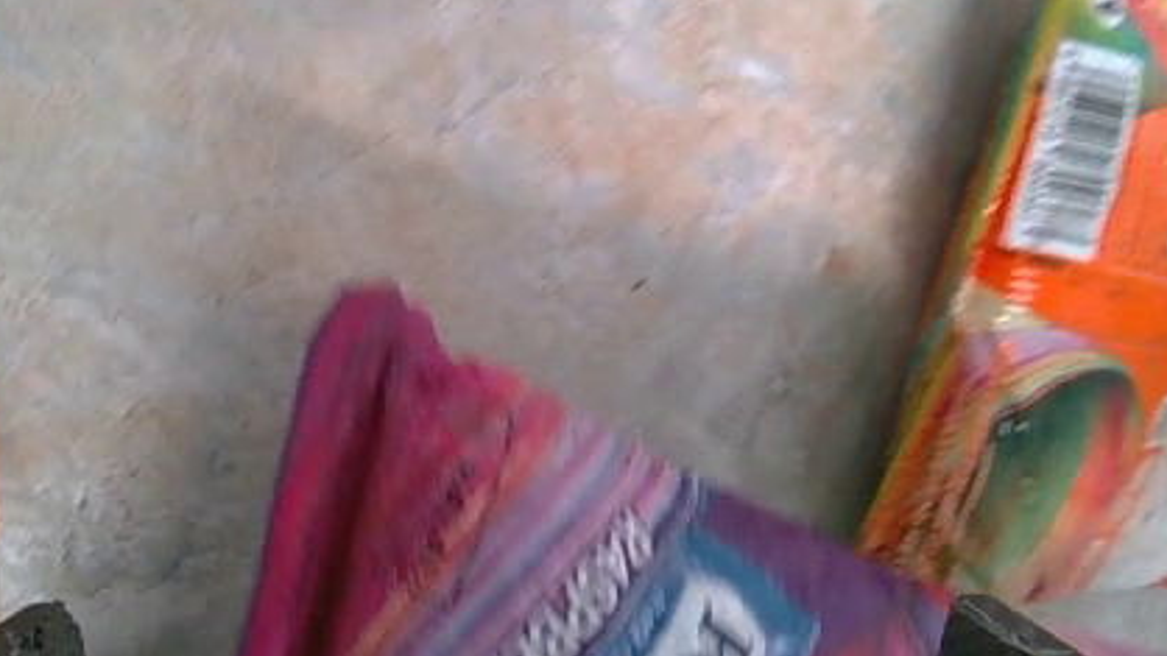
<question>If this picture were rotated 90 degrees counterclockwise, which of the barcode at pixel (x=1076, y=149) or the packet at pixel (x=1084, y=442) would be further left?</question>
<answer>the barcode</answer>
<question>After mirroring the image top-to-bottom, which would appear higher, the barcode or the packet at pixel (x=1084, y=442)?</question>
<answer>the packet</answer>
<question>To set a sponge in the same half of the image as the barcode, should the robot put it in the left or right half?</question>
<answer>right</answer>
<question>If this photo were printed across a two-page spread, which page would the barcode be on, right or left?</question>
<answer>right</answer>
